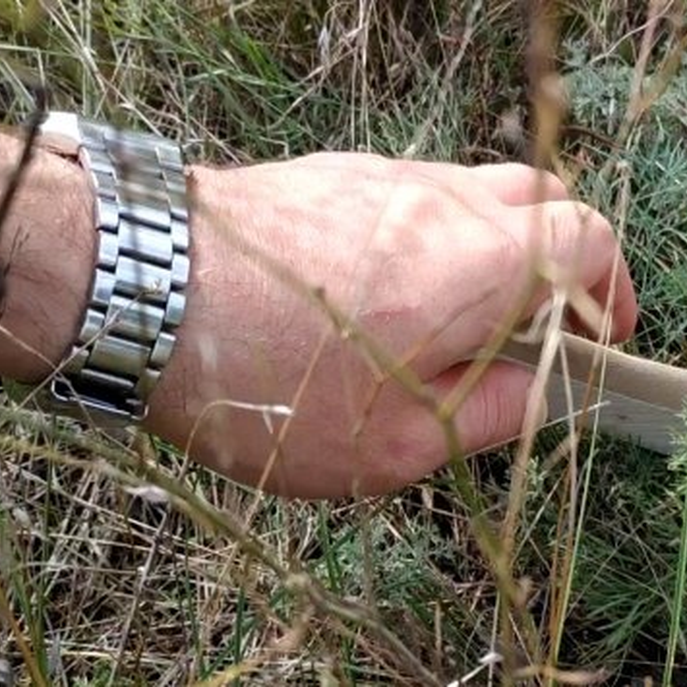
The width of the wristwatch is 2 cm.
